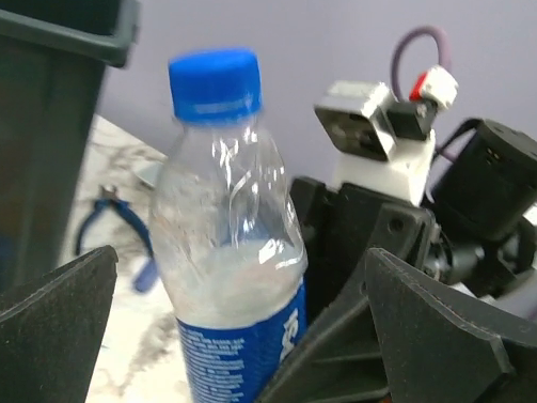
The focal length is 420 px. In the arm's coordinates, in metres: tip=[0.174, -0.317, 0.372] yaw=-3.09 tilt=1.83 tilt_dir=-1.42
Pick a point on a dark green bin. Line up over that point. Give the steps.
Dark green bin: at (21, 24)
Spot straight below the gripper: (238, 261)
Gap right in the image ~ -0.149 m
Gap up in the image ~ 0.166 m
Image right, in the arm's axes = (cos(yaw), sin(yaw)) = (cos(-3.09), sin(-3.09)) = (-0.999, -0.052)
Image up, in the arm's axes = (-sin(yaw), cos(yaw)) = (0.052, -0.999)
Move = gap right * image right + gap up * image up = -0.149 * (-0.999, -0.052) + 0.166 * (0.052, -0.999) = (0.157, -0.158) m
New position = tip + move = (0.174, -0.317) + (0.157, -0.158) = (0.331, -0.475) m
Length of the move = sqrt(0.157**2 + (-0.158)**2) = 0.223 m
Lined up before the move (within 0.02 m)? 0.223 >= 0.02, so no
